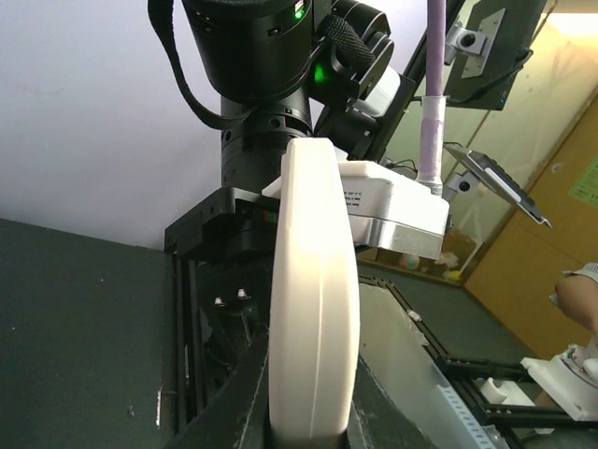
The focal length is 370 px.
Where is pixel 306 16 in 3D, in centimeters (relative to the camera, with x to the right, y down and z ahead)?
(0.3, -9.9, 17.1)

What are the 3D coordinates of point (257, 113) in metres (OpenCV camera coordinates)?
(-0.024, -0.063, 0.204)

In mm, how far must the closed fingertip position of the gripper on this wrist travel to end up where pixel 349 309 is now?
43

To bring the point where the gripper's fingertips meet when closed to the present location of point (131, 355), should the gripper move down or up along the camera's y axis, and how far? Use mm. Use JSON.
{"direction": "down", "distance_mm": 130}

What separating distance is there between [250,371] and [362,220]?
0.07 m

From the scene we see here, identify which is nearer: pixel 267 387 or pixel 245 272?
pixel 267 387

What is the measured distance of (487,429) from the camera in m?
0.64

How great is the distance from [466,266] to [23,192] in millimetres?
3833

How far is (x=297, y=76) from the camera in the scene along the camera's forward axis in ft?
0.64

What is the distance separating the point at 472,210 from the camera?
3.47m

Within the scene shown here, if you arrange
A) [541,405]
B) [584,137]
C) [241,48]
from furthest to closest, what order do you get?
[584,137] > [541,405] > [241,48]

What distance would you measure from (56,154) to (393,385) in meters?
0.69

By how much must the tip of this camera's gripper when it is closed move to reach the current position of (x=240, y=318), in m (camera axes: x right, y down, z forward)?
(-0.031, 0.014, 0.093)

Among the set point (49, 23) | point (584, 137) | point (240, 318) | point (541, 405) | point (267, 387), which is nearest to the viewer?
point (267, 387)

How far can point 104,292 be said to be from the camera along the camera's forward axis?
53.8 cm

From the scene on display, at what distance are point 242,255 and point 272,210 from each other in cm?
2.5

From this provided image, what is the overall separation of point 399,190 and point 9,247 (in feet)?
2.03

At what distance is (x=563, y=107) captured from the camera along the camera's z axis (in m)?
3.25

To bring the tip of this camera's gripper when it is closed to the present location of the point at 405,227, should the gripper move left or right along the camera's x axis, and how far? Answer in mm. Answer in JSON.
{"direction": "right", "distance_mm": 35}

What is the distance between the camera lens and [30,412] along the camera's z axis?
1.168ft

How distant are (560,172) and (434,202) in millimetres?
3974

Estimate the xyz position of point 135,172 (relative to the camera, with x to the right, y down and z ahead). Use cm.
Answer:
(-29.1, -9.7, 64.8)

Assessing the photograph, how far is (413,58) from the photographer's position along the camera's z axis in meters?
0.71

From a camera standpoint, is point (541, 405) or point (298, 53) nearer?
point (298, 53)

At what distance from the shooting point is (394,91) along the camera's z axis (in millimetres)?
460

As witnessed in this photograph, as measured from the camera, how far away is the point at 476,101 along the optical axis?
639mm
